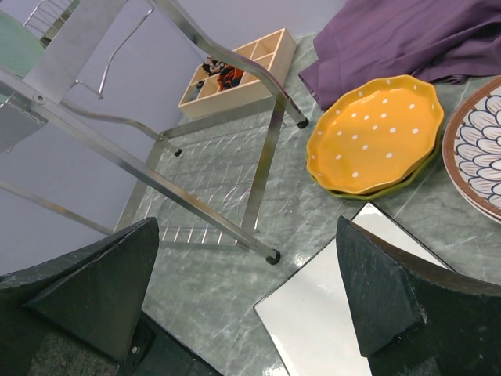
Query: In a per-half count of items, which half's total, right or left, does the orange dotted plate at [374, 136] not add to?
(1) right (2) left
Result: 2
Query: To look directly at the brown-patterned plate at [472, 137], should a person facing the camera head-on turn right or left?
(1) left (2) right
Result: 1
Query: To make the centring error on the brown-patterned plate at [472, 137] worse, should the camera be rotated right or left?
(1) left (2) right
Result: 1
